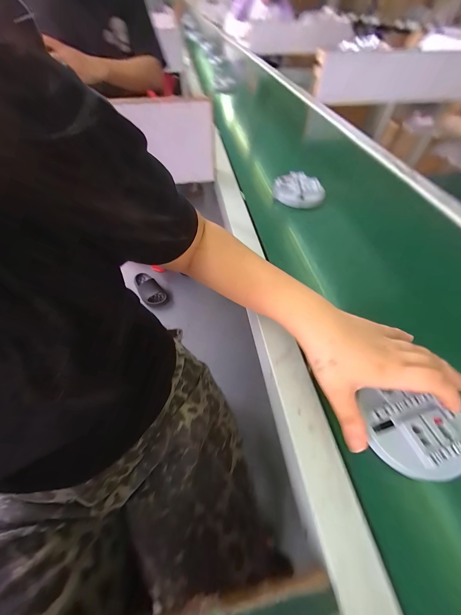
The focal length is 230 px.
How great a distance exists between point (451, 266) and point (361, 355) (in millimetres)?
872

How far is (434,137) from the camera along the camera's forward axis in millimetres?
1395

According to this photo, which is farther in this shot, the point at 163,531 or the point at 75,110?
the point at 163,531

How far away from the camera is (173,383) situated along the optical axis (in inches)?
14.40

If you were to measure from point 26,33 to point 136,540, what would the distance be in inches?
20.33

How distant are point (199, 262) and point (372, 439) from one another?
26.9 cm

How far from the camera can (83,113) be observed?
0.456 feet

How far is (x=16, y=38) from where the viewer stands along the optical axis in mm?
111

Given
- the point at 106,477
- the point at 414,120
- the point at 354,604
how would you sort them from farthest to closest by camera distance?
the point at 414,120 → the point at 106,477 → the point at 354,604

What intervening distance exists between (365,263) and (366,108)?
2.242 ft

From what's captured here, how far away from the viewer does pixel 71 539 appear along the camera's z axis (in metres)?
0.30

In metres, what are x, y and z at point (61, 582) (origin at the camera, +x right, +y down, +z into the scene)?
(-0.209, 0.341, 0.287)

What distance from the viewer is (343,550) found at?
0.18m

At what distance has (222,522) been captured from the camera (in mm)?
312

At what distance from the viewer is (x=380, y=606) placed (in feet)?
0.53

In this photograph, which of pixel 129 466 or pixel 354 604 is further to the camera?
pixel 129 466

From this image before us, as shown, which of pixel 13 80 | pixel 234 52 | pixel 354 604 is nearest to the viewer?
pixel 13 80

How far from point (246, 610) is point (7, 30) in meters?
0.37

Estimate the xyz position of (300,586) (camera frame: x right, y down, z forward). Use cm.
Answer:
(5.1, 20.4, 16.9)

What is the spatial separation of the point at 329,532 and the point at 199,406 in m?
0.23

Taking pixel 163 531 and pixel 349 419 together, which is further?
pixel 163 531

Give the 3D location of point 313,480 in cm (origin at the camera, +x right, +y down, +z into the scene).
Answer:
(7.4, 15.5, 20.7)

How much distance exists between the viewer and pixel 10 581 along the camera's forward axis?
268 mm
